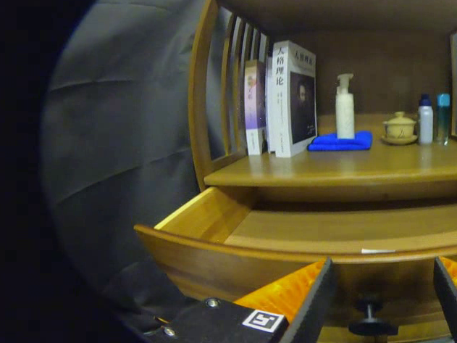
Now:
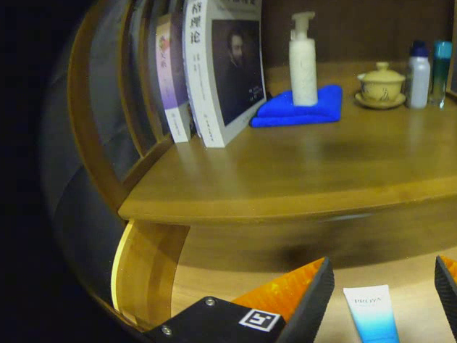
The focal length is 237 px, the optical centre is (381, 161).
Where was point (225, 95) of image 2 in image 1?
[294, 125]
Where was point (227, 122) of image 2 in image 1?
[294, 142]
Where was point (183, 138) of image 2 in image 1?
[256, 152]
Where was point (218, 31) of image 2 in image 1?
[293, 80]
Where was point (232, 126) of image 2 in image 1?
[296, 146]
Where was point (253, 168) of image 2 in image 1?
[312, 165]
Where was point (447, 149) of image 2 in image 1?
[439, 160]
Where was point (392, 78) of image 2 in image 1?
[406, 122]
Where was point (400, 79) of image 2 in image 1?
[412, 122]
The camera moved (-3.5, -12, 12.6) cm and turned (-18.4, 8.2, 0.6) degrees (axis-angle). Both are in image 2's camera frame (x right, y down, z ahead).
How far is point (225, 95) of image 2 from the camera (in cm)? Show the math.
Same point in image 1: (294, 125)
Lens distortion: too large to triangulate
Depth ≈ 25.1 cm
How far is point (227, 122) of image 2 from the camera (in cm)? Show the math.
Same point in image 1: (294, 142)
Lens distortion: too large to triangulate
Depth ≈ 26.4 cm
